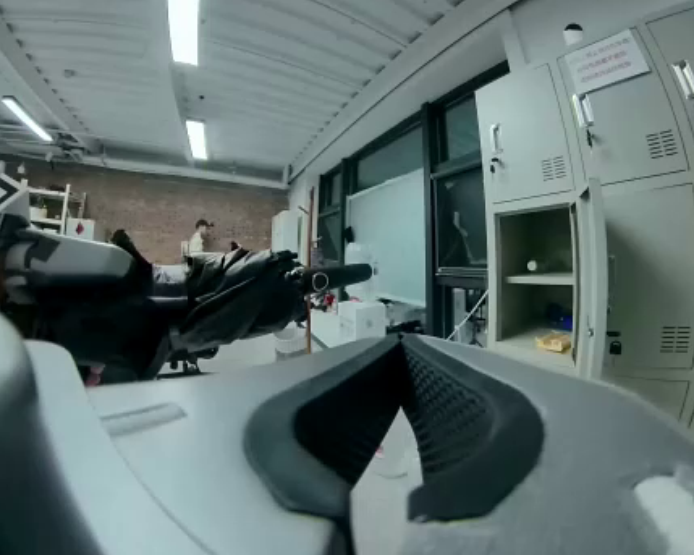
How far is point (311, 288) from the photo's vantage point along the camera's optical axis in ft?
0.945

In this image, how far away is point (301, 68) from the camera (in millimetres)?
1692

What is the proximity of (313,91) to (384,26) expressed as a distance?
1.065 meters

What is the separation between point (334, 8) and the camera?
1039 millimetres

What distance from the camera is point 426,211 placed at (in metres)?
1.770

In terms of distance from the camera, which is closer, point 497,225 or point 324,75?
point 497,225

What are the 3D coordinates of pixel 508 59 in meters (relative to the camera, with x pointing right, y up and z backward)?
(0.806, 1.113, -0.758)

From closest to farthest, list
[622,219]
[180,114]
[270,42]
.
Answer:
[622,219] < [270,42] < [180,114]

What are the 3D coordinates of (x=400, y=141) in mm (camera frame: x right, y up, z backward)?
(521, 1403, -2232)

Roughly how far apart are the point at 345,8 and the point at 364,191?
1.926m

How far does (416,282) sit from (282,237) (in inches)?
98.53

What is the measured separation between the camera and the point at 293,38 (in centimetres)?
133.0

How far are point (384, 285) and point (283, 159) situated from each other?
9.587 feet

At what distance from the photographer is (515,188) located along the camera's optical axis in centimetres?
56.7

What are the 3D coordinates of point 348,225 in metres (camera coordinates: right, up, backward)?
(0.010, 0.669, -3.173)

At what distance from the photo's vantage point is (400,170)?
2265 mm

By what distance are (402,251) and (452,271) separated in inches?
26.48

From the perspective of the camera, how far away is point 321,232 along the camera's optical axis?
13.031ft

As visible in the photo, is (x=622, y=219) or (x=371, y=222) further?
(x=371, y=222)

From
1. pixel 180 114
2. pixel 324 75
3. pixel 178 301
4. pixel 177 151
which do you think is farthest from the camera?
pixel 177 151

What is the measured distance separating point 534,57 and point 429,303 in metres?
1.749

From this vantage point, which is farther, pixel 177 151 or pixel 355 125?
pixel 177 151

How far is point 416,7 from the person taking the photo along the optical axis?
3.093 ft
